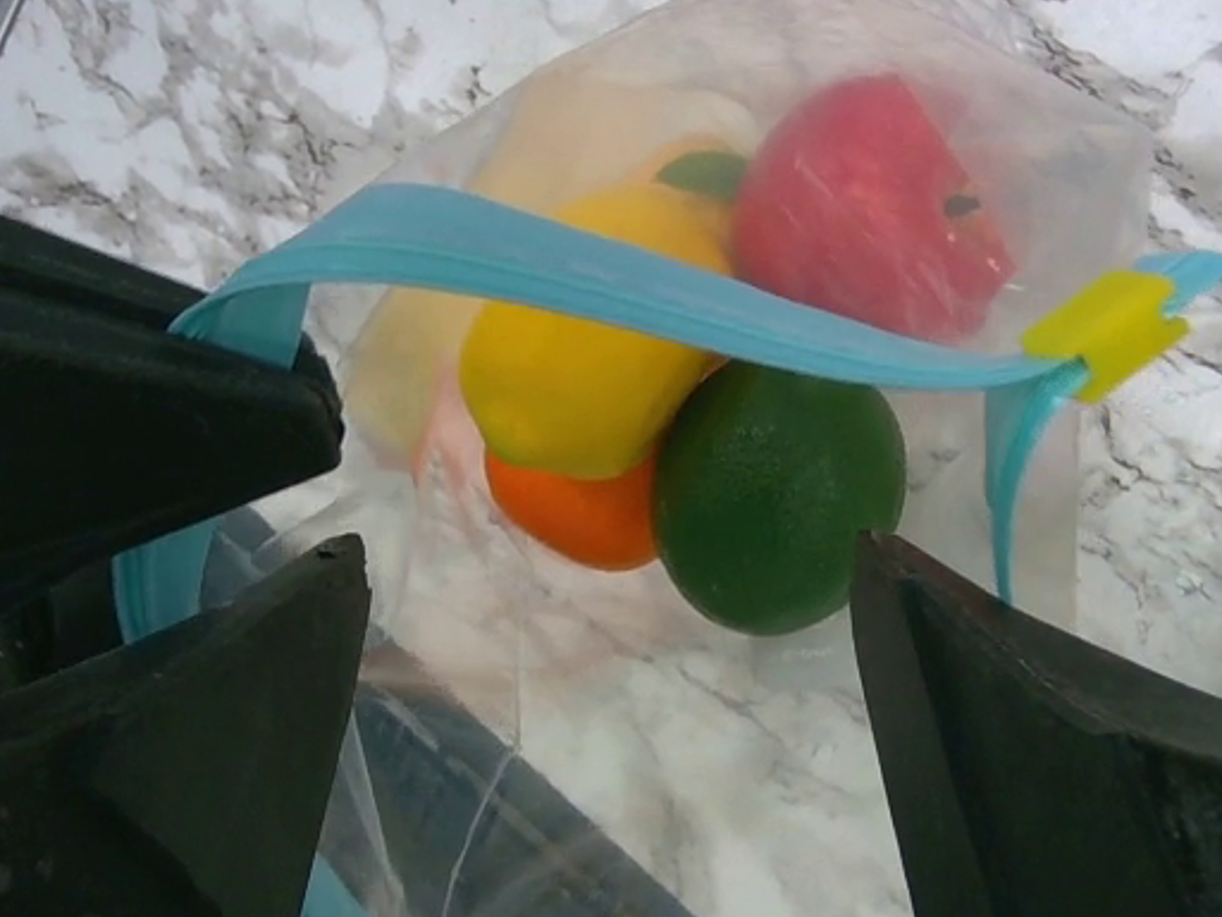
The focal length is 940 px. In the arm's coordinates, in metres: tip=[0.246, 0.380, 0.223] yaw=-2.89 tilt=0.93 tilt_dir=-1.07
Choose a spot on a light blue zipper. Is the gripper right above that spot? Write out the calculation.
Light blue zipper: pixel (447, 239)
Going straight down, the gripper lands at: (747, 519)
Error right in the image ~ 0.008 m (measured in the arm's xy plane; from this camera angle, the point appears left of the landing spot)
Error up in the image ~ 0.037 m
Image right, in the arm's axes = (cos(yaw), sin(yaw)) = (cos(-2.89), sin(-2.89)) = (-0.969, -0.249)
Image up, in the arm's axes = (-sin(yaw), cos(yaw)) = (0.249, -0.969)
Move = error right * image right + error up * image up = 0.008 * (-0.969, -0.249) + 0.037 * (0.249, -0.969) = (0.001, -0.038) m
Goal = tip + move = (0.246, 0.380) + (0.001, -0.038) = (0.247, 0.342) m
Distance to move = sqrt(0.001**2 + (-0.038)**2) = 0.038 m
Lined up (within 0.02 m)? 0.038 >= 0.02, so no
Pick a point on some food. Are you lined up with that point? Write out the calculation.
Food: pixel (781, 464)
Going straight down, the gripper lands at: (747, 519)
Error right in the image ~ 0.009 m
Error up in the image ~ 0.013 m
Image right, in the arm's axes = (cos(yaw), sin(yaw)) = (cos(-2.89), sin(-2.89)) = (-0.969, -0.249)
Image up, in the arm's axes = (-sin(yaw), cos(yaw)) = (0.249, -0.969)
Move = error right * image right + error up * image up = 0.009 * (-0.969, -0.249) + 0.013 * (0.249, -0.969) = (-0.005, -0.015) m
Goal = tip + move = (0.246, 0.380) + (-0.005, -0.015) = (0.241, 0.365) m
Distance to move = sqrt((-0.005)**2 + (-0.015)**2) = 0.016 m
Lined up (within 0.02 m)? 0.016 < 0.02, so yes
